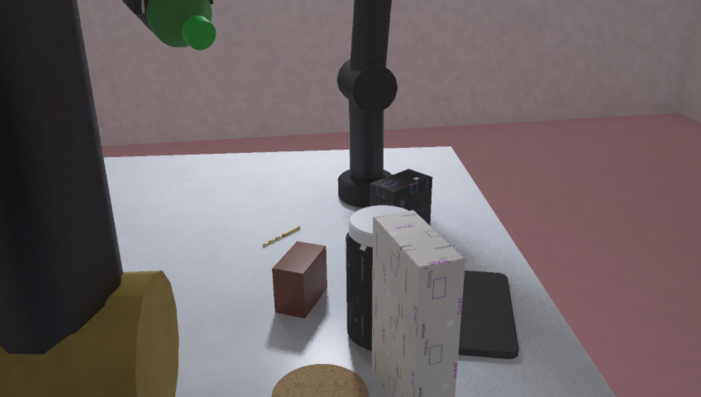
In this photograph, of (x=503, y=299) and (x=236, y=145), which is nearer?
(x=503, y=299)

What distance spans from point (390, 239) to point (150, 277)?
0.714ft

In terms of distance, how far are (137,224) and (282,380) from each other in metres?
0.42

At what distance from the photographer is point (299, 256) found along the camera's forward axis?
2.277 feet

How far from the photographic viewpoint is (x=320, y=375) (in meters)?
0.59

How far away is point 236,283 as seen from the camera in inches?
29.61

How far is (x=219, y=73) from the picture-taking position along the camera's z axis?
378.0cm

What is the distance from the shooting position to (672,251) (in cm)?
256.3

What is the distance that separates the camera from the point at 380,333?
1.849ft

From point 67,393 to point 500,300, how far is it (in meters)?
0.50

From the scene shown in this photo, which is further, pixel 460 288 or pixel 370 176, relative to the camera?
pixel 370 176

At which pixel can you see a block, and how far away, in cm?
(299, 279), 66.5 cm

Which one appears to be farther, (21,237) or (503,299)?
(503,299)

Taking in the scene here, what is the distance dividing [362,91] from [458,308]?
45.9 cm

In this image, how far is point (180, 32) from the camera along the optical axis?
60.6 cm

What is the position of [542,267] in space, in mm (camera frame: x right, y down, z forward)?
(757, 272, 2456)

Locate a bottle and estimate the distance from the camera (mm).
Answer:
[179,22], 601 mm

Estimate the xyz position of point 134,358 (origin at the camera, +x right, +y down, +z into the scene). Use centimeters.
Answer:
(-10.6, 7.9, 30.7)

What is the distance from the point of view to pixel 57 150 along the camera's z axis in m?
0.28
